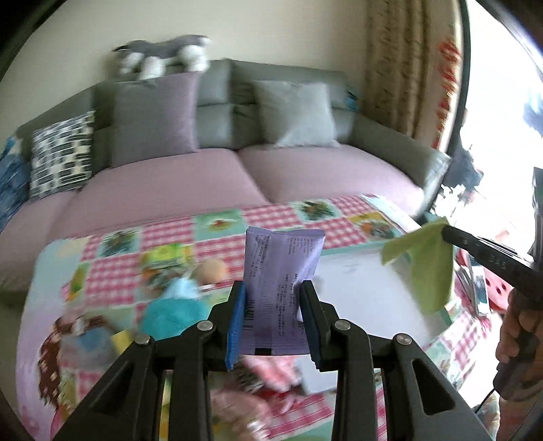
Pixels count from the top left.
Prompt: distance from camera to the surface at <292, 180>? Measure in metres. Reply in plain English.
Response: The surface at <292, 180> sits 0.657m from the camera.

Prompt: Range to the surface at <178, 166>? Measure in metres. Reply in plain English.
Response: The surface at <178, 166> sits 0.691m from the camera.

Prompt: For the surface at <337, 215> and the surface at <417, 249>, which is farther from the camera? Reply in plain English.
Response: Comparing the surface at <337, 215> with the surface at <417, 249>, the object at greater depth is the surface at <337, 215>.

Prompt: Looking at this photo, what's the depth of the surface at <432, 211>? Measure in metres. Reply in plain English.
Response: The z-distance from the camera to the surface at <432, 211> is 0.992m.

Prompt: Is the surface at <368, 78> nearer the camera than the surface at <420, 97>, or is it the reverse? Reply in plain English.
Response: Comparing the surface at <368, 78> and the surface at <420, 97>, the smaller distance from the camera belongs to the surface at <420, 97>.

